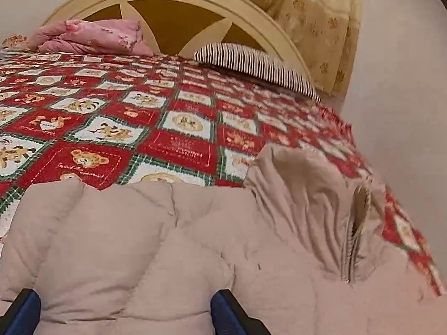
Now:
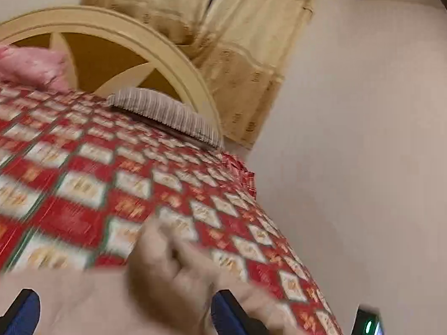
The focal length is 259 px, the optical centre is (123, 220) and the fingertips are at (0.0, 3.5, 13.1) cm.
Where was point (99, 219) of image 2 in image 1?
[211, 149]
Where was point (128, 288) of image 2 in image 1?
[257, 203]
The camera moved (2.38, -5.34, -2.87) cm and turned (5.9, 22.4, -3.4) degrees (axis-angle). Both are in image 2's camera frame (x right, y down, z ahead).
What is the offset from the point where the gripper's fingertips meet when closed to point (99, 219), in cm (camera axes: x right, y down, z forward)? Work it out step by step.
In image 1: (211, 149)
Lens distortion: too large to triangulate
Estimated depth ≈ 36.0 cm
Right of the camera = (x − centre x) × depth ÷ focal length = (99 − 123) × 36.0 ÷ 259 = -3.3 cm
Down from the camera = (y − centre y) × depth ÷ focal length = (219 − 220) × 36.0 ÷ 259 = -0.1 cm
Offset = (right, down, depth) − fingertips = (-3.3, -0.1, 36.0) − (0.0, 3.5, 13.1) = (-3.3, -3.6, 22.9) cm
Between the fingers? no
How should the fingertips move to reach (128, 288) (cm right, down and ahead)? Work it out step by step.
In image 1: (257, 203)
Lens distortion: noticeable, but triangulation still works here
Without the rotation = (257, 203) rotated by (-5.9, -22.4, 3.4) degrees = (145, 235)
Parallax in y = 235 − 288 = -53 px
Pixels from centre = 235 − 220 = 15 px
Depth = (focal length × move down − pixels from centre × move ahead) ÷ parallax = (259 × (-5.34) − 15 × (-2.87)) ÷ (-53) = (-1383.06 − (-43.05)) ÷ (-53) = -1340.01 ÷ (-53) = 25.3 cm
Right of the camera ≈ 0.4 cm
Down from the camera ≈ 6.8 cm
Offset = (right, down, depth) − fingertips = (0.4, 6.8, 25.3) − (0.0, 3.5, 13.1) = (0.4, 3.3, 12.2) cm
Between the fingers? no
